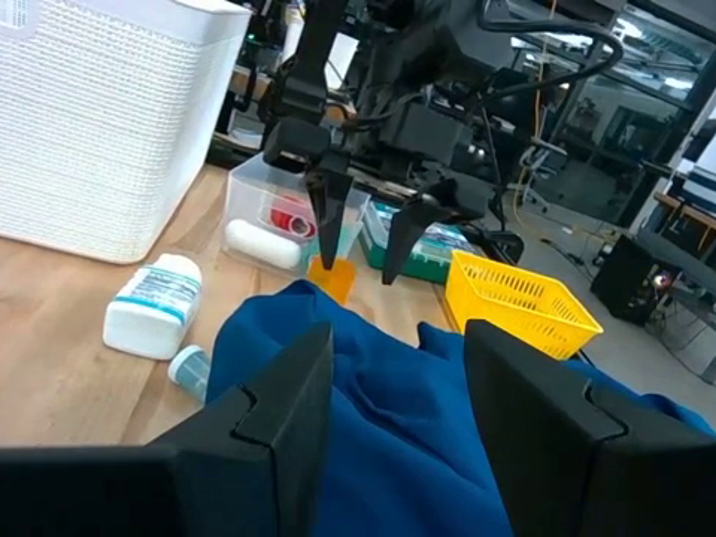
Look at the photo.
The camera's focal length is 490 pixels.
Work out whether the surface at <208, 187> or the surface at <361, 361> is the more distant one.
the surface at <208, 187>
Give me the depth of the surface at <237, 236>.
48.3 centimeters
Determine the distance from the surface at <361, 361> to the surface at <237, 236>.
23.8 centimeters
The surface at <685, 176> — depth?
320.6 centimeters
